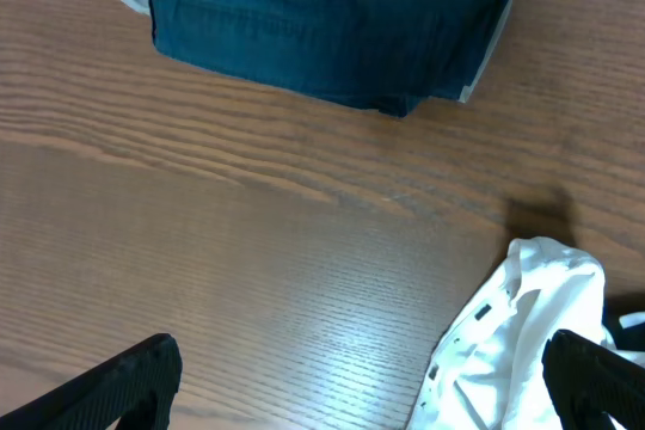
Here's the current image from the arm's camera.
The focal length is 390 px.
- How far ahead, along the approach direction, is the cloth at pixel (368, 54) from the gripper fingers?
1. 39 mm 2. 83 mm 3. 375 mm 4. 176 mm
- 4.
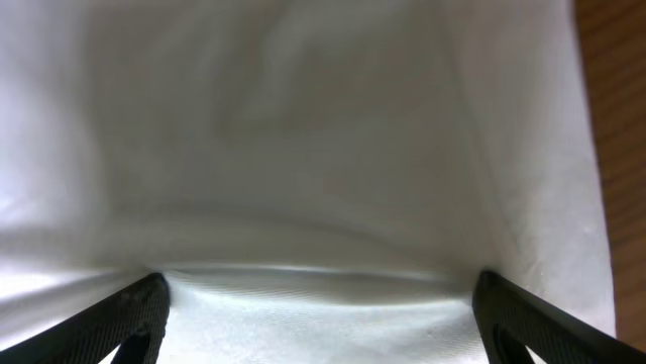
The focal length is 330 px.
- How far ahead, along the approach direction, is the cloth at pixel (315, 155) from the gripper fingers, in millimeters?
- 8 mm
